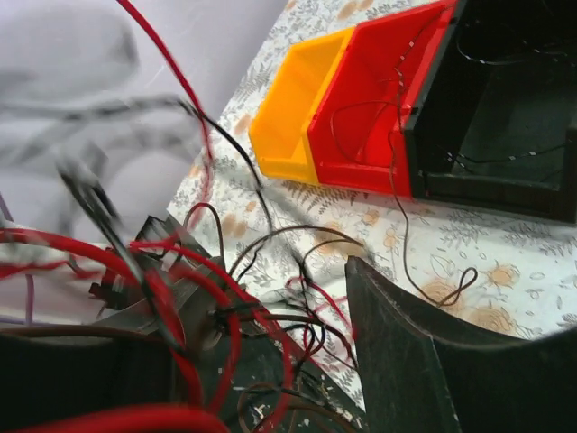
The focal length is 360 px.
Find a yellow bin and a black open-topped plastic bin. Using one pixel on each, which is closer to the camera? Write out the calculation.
Yellow bin: at (277, 131), depth ~ 48.9 cm
Black open-topped plastic bin: at (491, 126), depth ~ 31.5 cm
Compare the depths: 31.5 < 48.9
Answer: black open-topped plastic bin
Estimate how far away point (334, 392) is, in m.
0.325
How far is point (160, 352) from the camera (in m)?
0.073
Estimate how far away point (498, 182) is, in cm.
25.0
